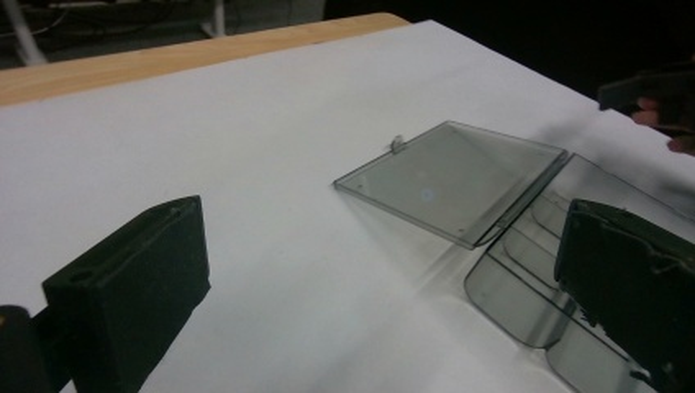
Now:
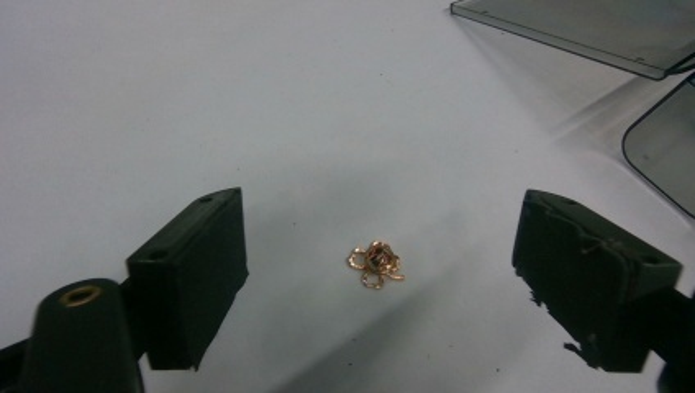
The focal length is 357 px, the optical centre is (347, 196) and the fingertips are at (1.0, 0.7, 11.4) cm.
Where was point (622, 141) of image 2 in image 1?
[464, 285]
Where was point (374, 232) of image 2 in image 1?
out of view
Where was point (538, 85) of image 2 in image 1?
[403, 244]
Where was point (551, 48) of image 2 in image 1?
[404, 221]
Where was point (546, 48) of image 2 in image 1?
[401, 220]
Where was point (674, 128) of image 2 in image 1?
[498, 269]
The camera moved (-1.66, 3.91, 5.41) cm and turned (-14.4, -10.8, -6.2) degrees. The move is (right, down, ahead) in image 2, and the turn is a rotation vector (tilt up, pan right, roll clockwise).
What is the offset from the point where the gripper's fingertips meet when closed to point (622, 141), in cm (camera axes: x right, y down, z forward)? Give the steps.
Match in image 1: (464, 285)
Lens distortion: small
Corrected for the turn = (464, 285) rotated by (14.4, 10.8, 6.2) degrees = (532, 213)
Parallax in x = 532 - 622 = -90 px
Pixels from centre = 532 - 347 = 185 px
Depth = (focal length · move right - pixels from centre · move ahead) / parallax = (357 · (-1.66) - 185 · 5.41) / (-90) = (-592.62 - 1000.85) / (-90) = -1593.47 / (-90) = 17.7 cm
Right of the camera ≈ 13.8 cm
Down from the camera ≈ -2.8 cm
From the fingertips = (right, down, depth) - fingertips = (13.8, -2.8, 17.7) - (1.0, 0.7, 11.4) = (12.8, -3.5, 6.3) cm
If I closed now, would that point be between the fingertips? no
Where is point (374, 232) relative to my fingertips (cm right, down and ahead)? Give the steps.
Match in image 1: out of view, so can't triangulate
Estimated depth ≈ 14.7 cm
Right of the camera = (x - centre x) · depth / focal length = (374 - 347) · 14.7 / 357 = 1.1 cm
Down from the camera = (y - centre y) · depth / focal length = (232 - 196) · 14.7 / 357 = 1.5 cm
From the fingertips = (right, down, depth) - fingertips = (1.1, 1.5, 14.7) - (1.0, 0.7, 11.4) = (0.1, 0.8, 3.3) cm
If I closed now, would that point be between the fingertips? no
